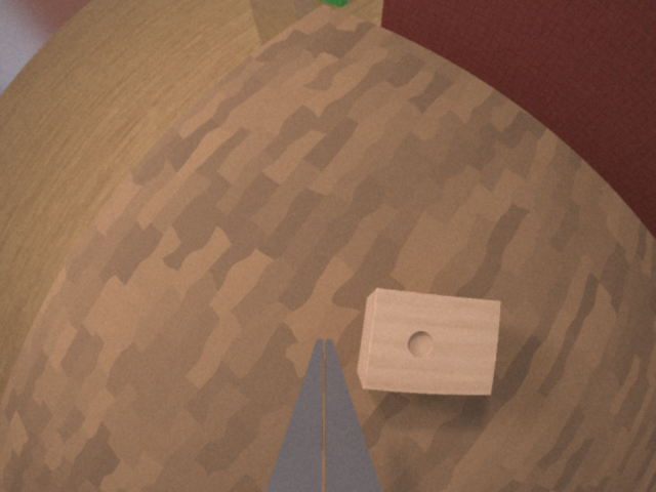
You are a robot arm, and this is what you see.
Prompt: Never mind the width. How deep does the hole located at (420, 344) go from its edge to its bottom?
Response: 0.004 m.

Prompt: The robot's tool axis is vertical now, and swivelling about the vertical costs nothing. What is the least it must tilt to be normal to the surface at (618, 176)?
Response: 90°.

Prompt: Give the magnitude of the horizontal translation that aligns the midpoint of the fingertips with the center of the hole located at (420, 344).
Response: 0.056 m.

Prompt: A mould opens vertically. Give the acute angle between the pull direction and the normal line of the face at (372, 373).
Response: 1°.

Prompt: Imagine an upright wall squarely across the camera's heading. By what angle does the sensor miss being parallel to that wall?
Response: 75°.

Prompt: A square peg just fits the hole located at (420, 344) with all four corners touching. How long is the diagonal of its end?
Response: 0.017 m.

